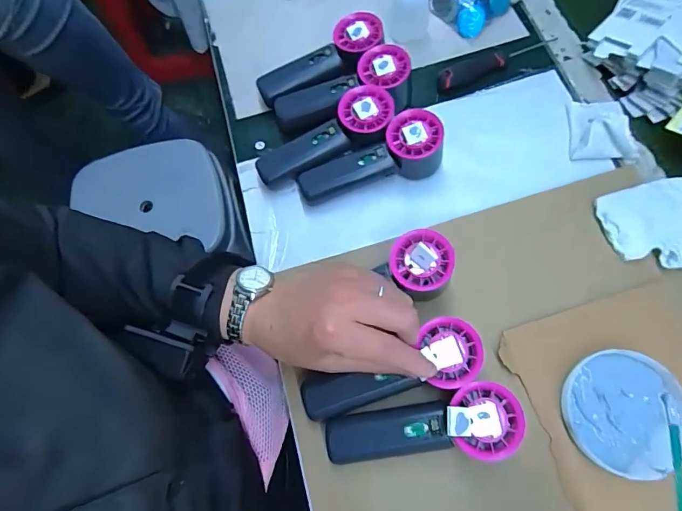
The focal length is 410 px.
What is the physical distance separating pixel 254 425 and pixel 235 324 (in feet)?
0.473

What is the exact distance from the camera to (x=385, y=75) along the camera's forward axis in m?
0.429

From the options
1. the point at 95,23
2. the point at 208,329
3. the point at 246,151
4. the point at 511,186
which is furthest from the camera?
the point at 95,23

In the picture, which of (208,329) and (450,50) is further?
(450,50)

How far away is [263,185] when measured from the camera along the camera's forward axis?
461 millimetres

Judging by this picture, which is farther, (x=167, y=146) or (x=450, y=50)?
(x=167, y=146)

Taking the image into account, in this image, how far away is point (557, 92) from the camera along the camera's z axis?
463 mm

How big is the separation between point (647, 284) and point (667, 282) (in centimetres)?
1.8

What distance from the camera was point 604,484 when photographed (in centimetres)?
32.4

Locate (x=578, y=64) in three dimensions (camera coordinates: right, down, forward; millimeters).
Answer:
(294, -236, 487)

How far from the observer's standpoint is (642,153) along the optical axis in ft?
1.411

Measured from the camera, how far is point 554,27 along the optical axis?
51.0 cm

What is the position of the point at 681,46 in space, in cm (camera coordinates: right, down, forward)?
(36.6, -22.6, 41.5)

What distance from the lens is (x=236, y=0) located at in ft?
1.911

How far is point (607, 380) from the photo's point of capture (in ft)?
1.128

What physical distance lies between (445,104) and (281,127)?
19.4 cm

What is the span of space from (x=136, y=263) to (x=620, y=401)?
0.428 meters

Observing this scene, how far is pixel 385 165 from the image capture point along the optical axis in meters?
0.416

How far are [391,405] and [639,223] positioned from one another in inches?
11.91

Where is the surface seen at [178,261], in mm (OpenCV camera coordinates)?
(-136, 5, 354)

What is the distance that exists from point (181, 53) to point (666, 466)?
4.975ft

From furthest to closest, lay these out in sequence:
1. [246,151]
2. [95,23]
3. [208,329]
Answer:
[95,23], [246,151], [208,329]
